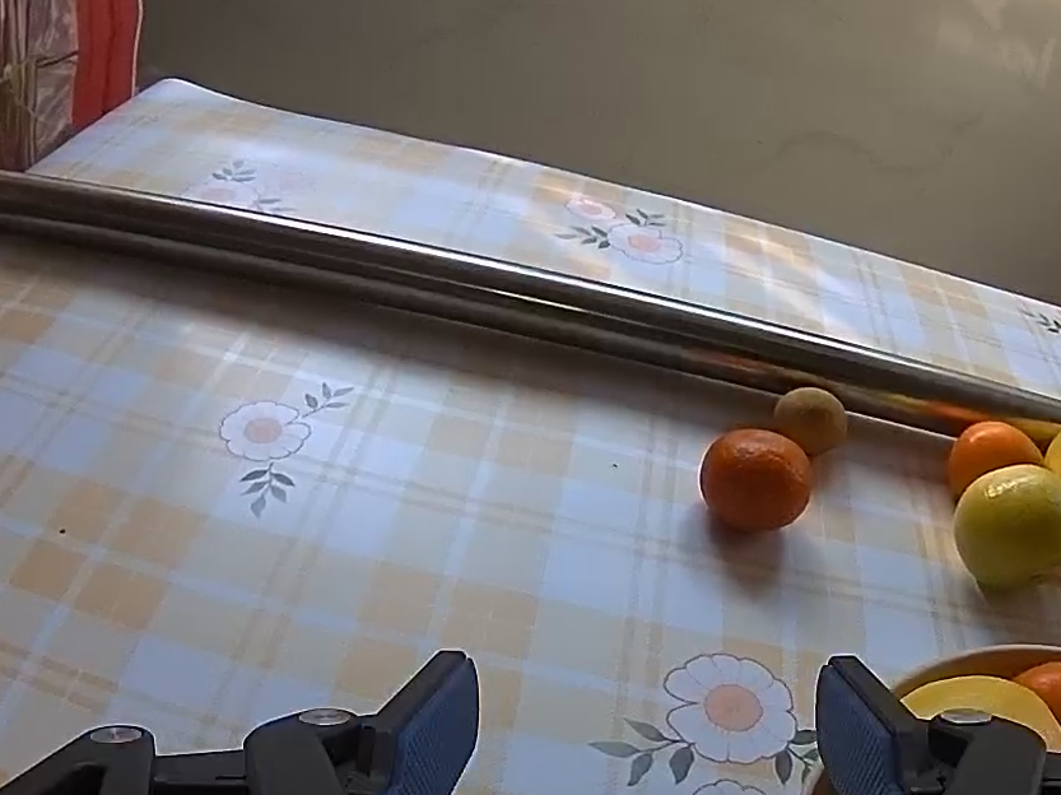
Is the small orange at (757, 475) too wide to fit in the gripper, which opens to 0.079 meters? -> nope
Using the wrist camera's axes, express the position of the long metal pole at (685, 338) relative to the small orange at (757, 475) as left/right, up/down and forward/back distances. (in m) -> left 0.020, up 0.053, forward 0.067
